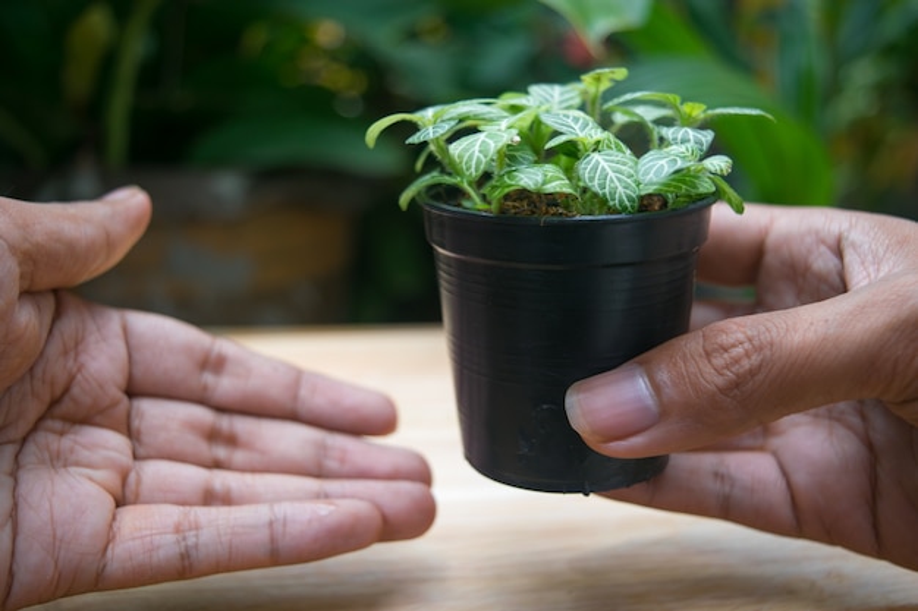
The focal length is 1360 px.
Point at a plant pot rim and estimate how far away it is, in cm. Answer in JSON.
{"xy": [571, 219], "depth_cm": 32.1}
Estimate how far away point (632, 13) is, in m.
0.496
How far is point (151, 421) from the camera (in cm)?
39.3
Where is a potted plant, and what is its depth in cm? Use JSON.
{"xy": [560, 255], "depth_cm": 32.5}
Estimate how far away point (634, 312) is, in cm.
33.7
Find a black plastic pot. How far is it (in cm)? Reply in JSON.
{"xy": [556, 327], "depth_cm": 33.5}
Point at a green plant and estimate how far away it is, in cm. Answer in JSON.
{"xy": [569, 150], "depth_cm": 35.6}
